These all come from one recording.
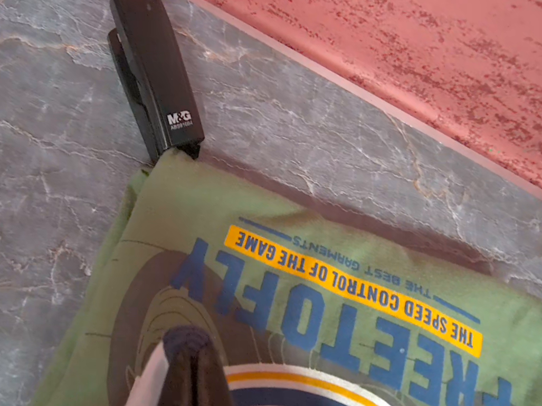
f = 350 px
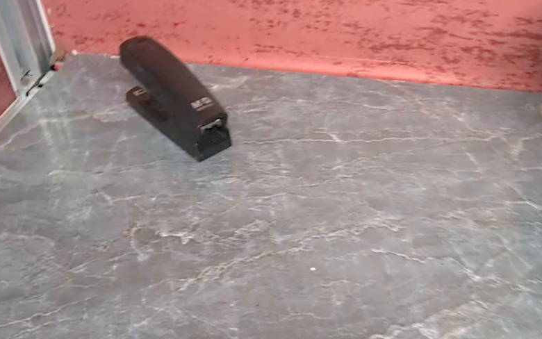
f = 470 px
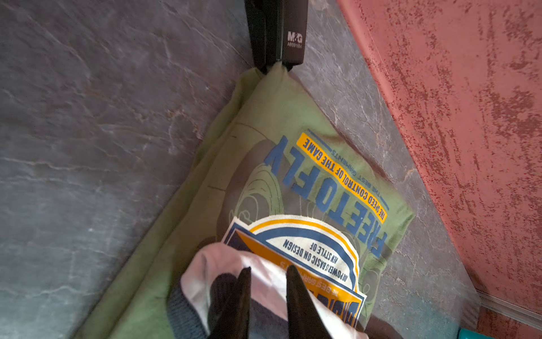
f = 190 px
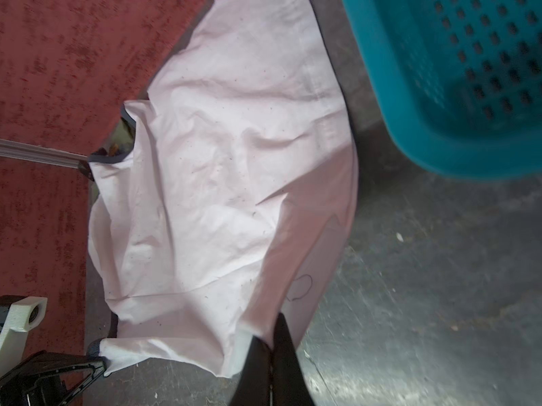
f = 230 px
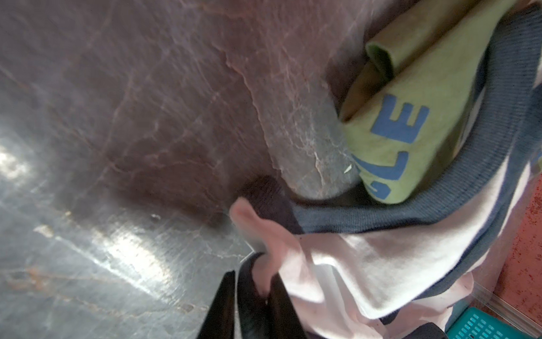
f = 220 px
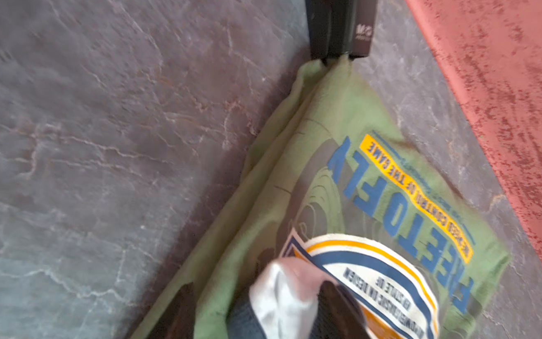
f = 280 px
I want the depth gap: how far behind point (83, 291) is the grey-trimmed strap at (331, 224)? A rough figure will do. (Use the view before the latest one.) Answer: approx. 5 cm
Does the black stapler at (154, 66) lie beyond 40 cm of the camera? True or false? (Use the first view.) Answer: false
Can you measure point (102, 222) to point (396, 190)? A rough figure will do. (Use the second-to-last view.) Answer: approx. 13 cm
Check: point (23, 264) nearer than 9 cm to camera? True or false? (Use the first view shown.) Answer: false
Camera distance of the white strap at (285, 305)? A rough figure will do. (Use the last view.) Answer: approx. 12 cm
